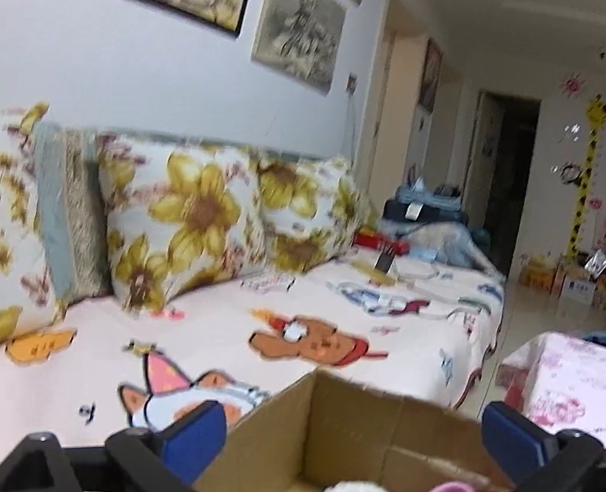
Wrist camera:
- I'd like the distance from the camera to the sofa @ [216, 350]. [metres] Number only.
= 0.67
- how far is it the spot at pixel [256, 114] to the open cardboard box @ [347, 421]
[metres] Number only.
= 1.24
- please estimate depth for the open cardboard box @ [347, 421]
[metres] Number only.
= 0.25
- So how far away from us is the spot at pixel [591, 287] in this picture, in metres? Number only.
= 2.96
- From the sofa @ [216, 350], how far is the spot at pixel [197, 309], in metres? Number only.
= 0.15
